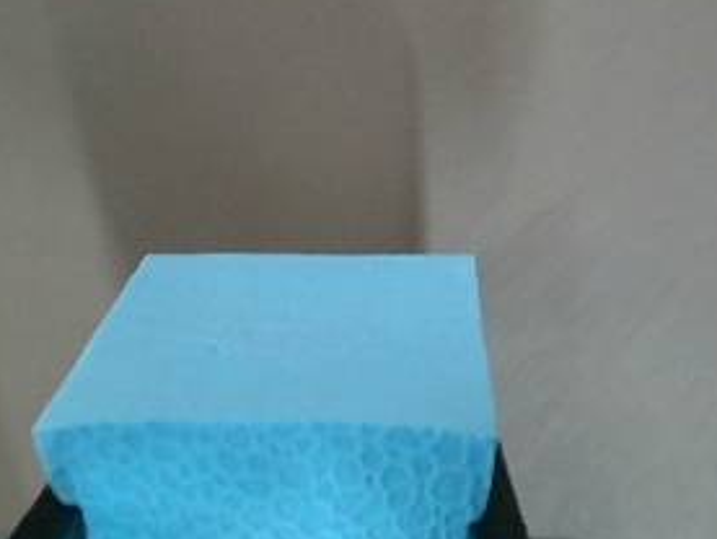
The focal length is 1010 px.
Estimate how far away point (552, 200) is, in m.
0.217
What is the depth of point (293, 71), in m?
0.215
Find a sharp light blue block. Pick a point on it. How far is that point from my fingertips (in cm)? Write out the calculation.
Where the fingertips would meet: pixel (286, 522), depth ≈ 16.4 cm
Sharp light blue block: pixel (270, 431), depth ≈ 12.6 cm
Forward = object depth - fingertip depth = 12.6 - 16.4 = -3.8 cm
Right of the fingertips ≈ 0.0 cm
Down from the fingertips ≈ -2.6 cm
Distance = √(forward² + right² + down²) = √((-3.8)² + 0.0² + (-2.6)²) = 4.6 cm
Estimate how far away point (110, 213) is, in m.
0.225
